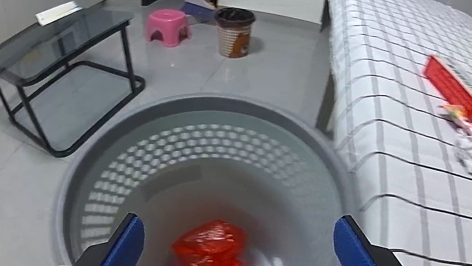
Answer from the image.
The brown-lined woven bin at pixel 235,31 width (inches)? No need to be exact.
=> about 8in
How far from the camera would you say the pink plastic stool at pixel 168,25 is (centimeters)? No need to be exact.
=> about 180cm
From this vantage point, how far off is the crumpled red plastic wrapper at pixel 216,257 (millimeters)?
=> about 366mm
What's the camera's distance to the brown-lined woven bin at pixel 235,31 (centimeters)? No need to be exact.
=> about 167cm
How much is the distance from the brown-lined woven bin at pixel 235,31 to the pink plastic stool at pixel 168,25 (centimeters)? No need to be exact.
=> about 49cm
